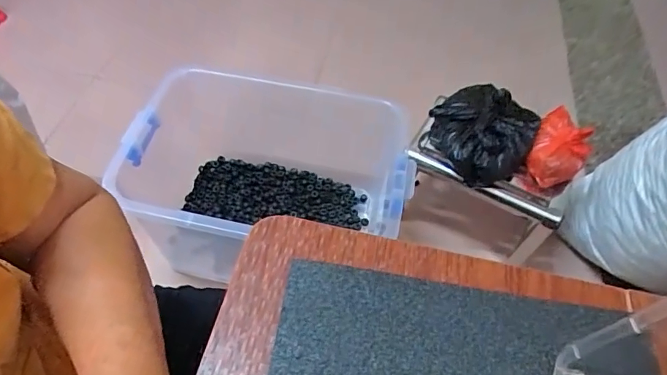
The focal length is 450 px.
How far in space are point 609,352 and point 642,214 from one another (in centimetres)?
59.7

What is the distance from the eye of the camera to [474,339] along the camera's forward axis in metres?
0.308

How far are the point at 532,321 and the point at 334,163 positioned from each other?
1.015 meters

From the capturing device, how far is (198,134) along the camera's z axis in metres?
1.309

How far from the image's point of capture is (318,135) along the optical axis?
123.4 cm

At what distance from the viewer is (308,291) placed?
31.8cm

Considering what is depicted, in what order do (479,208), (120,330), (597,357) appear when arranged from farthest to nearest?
(479,208) > (597,357) > (120,330)

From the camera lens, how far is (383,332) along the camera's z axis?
1.005 feet

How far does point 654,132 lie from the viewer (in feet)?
2.637

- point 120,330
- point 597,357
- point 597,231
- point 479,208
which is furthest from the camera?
point 479,208

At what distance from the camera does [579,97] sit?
1334 mm

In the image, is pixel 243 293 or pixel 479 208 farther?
pixel 479 208

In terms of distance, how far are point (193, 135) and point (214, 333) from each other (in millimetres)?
1086

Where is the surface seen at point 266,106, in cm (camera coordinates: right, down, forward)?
(-18.3, -22.0, 121.4)

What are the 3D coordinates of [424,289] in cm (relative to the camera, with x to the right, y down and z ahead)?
(6.5, 7.3, 32.7)

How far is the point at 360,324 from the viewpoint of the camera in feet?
1.008

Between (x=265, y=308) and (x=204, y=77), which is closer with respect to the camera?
(x=265, y=308)

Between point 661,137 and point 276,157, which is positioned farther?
point 276,157

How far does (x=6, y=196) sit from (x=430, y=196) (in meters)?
0.927

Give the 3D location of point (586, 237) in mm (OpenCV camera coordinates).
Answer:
(510, 101, 937)

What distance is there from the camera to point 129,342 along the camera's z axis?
0.225 meters

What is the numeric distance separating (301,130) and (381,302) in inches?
37.58

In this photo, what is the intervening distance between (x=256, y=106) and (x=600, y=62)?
1051mm
